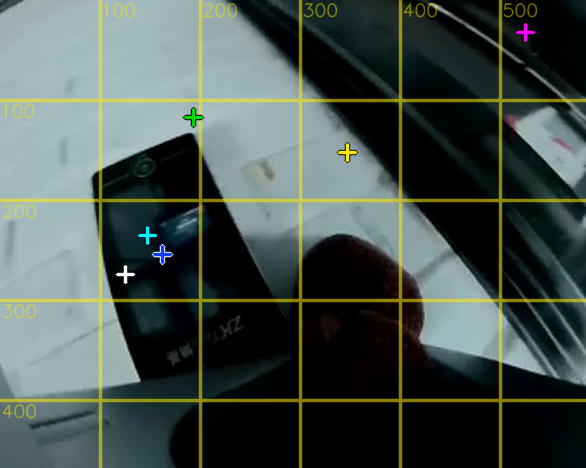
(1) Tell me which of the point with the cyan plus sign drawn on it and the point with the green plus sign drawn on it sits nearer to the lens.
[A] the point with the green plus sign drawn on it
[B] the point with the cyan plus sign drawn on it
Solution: [B]
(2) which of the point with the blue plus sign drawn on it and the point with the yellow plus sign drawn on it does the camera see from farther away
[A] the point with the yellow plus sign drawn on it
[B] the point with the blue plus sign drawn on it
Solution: [A]
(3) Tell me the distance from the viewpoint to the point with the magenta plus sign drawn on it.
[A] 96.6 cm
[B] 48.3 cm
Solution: [A]
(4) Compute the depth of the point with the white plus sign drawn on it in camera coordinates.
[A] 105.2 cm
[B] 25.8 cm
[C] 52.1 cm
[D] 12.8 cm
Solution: [D]
